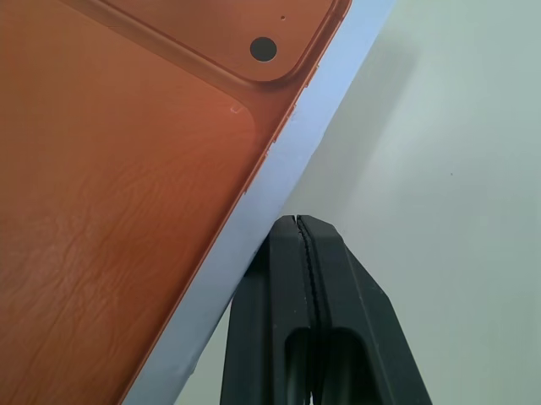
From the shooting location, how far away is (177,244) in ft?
0.267

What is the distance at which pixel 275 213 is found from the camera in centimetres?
7.7

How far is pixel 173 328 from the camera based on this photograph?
0.234ft

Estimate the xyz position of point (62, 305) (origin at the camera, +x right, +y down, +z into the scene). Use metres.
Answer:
(-0.047, 0.024, 0.077)

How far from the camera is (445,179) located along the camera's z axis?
0.145 m

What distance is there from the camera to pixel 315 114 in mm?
81

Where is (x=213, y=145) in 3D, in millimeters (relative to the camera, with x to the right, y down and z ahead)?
(-14, -15, 86)

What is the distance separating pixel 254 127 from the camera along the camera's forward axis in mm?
88

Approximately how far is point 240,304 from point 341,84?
57 mm

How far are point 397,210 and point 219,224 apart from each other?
3.58 inches

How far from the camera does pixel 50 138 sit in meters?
0.084

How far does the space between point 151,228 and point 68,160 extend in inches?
1.10

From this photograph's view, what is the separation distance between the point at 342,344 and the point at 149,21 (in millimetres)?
94

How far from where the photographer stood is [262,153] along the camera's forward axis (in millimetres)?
84

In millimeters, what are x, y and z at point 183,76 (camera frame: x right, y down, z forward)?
(-22, -34, 89)

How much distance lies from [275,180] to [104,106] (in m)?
0.050

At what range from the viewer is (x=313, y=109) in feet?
0.264

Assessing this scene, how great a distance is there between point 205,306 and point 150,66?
0.064 metres
